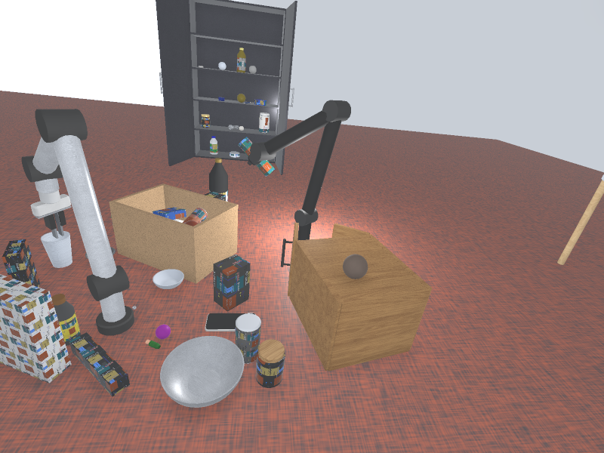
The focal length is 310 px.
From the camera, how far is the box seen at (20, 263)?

about 90.5 centimetres

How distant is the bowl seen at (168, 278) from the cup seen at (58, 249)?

about 38.2 centimetres

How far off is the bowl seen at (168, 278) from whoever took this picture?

about 112.5 centimetres

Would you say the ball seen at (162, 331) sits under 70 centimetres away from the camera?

no

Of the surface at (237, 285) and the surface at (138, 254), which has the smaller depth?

the surface at (237, 285)

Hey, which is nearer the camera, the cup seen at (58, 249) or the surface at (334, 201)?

the cup seen at (58, 249)

